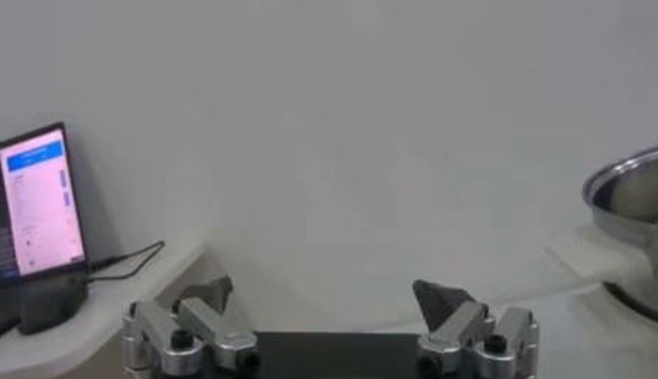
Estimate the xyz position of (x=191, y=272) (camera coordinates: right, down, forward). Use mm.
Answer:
(-230, 138, 790)

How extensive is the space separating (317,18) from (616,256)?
493 millimetres

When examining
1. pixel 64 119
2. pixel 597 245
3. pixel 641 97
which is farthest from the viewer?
pixel 64 119

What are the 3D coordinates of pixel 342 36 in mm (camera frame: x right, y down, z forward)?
(18, -218, 675)

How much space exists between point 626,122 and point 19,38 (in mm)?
928

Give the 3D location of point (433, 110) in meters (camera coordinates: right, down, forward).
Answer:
(0.147, -0.112, 0.678)

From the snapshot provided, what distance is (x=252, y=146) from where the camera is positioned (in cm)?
73.0

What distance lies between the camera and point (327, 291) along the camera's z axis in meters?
0.760

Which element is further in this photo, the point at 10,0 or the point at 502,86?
the point at 10,0

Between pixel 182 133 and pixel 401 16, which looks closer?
pixel 401 16

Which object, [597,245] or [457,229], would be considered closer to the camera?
[597,245]

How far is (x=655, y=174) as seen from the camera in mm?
479

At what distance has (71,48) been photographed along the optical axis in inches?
29.17

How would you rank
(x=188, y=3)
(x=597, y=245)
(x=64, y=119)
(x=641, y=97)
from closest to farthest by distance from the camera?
(x=597, y=245) → (x=641, y=97) → (x=188, y=3) → (x=64, y=119)

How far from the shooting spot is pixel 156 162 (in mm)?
760

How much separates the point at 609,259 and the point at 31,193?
805 mm

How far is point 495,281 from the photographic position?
71.6 centimetres

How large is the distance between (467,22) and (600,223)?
365 mm

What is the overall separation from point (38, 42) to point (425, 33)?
61.9 centimetres

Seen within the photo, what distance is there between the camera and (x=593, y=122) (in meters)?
0.649

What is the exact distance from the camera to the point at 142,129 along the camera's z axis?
75.2cm

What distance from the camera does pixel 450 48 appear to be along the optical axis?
0.657 meters

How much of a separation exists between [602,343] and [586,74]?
1.312ft
